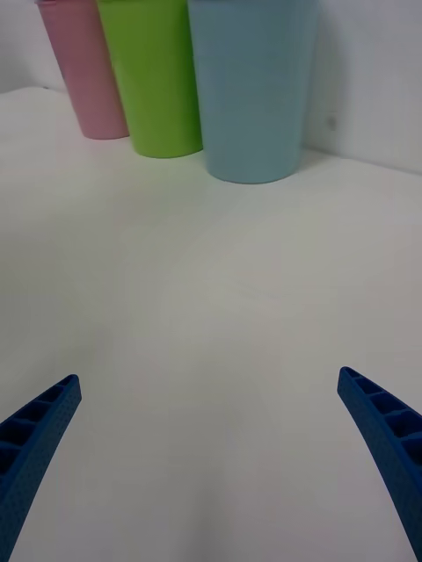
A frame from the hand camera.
the surface at (x=47, y=95) distance from lens = 93.0 centimetres
the blue bin at (x=251, y=87) distance from lens = 41.6 centimetres
the surface at (x=154, y=478) distance from lens = 22.8 centimetres
the surface at (x=296, y=202) distance from lens = 46.0 centimetres
